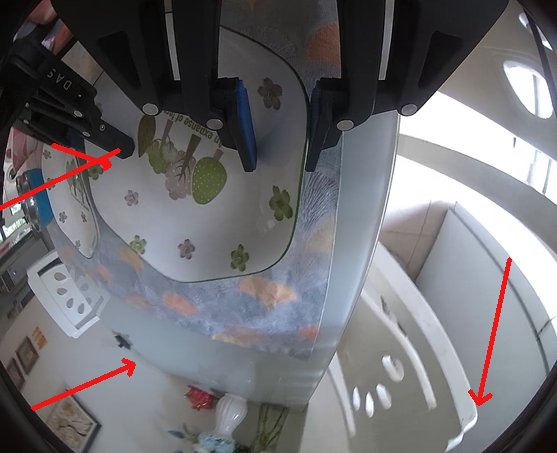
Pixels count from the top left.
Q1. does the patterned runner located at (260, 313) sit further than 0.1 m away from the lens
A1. yes

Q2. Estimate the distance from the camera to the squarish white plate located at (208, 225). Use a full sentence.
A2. The distance from the camera to the squarish white plate located at (208, 225) is 0.158 m.

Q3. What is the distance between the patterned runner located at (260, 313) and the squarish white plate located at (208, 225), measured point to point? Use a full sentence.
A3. The estimated distance from the squarish white plate located at (208, 225) to the patterned runner located at (260, 313) is 0.121 m.

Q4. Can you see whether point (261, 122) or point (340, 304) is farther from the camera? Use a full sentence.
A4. Of point (261, 122) and point (340, 304), the one farther from the camera is point (340, 304).

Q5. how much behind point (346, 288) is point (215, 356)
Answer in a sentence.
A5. The depth of point (215, 356) minus the depth of point (346, 288) comes out to 0.152 m.

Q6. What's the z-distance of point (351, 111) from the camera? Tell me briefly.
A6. The camera sees point (351, 111) at a depth of 0.069 m.

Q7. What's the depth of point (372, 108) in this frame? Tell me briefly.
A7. The picture puts point (372, 108) at a depth of 0.066 m.

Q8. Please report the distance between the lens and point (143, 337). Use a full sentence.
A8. From the viewpoint of this photo, point (143, 337) is 0.418 m away.

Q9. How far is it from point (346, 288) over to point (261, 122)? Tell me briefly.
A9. The estimated distance from point (261, 122) to point (346, 288) is 0.151 m.

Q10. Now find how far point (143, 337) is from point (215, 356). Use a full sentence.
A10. A string stretched from point (215, 356) to point (143, 337) would measure 0.261 m.

